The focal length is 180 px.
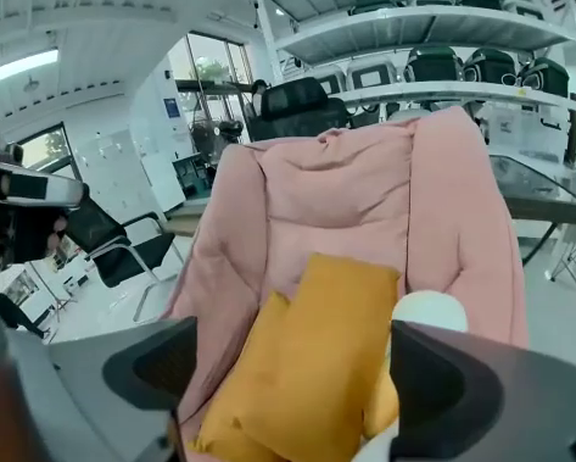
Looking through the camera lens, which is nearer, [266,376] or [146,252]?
[266,376]

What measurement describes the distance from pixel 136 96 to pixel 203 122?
175.3 cm

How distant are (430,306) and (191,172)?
4.541 meters

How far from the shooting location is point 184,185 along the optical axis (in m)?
3.573

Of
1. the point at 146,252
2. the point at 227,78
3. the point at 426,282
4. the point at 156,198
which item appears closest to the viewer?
the point at 426,282

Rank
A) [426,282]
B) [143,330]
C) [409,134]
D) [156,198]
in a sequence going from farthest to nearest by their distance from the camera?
[156,198], [409,134], [426,282], [143,330]

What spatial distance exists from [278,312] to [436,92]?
124.1 cm

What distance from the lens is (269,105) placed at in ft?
2.916

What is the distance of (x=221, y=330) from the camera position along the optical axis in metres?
0.362

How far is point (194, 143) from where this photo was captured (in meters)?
3.964

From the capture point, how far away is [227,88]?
5.005 meters

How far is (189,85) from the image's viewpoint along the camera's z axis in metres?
3.827

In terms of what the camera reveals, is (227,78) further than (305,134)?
Yes

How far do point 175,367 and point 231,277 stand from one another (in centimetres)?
37.0

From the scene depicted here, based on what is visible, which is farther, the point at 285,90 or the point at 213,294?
the point at 285,90

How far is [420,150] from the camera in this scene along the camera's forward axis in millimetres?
321

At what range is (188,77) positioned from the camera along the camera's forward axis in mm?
3767

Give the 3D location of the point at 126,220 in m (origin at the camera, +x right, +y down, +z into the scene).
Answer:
(-2.670, -0.188, 2.473)

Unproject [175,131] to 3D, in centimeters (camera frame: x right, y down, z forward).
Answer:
(-253.2, -226.8, 351.8)

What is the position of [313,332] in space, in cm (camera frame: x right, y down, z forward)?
(3.7, 14.7, 24.8)

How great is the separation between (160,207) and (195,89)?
3.600m

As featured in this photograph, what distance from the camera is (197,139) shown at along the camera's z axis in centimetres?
393.0

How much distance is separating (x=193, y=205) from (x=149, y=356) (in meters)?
3.559
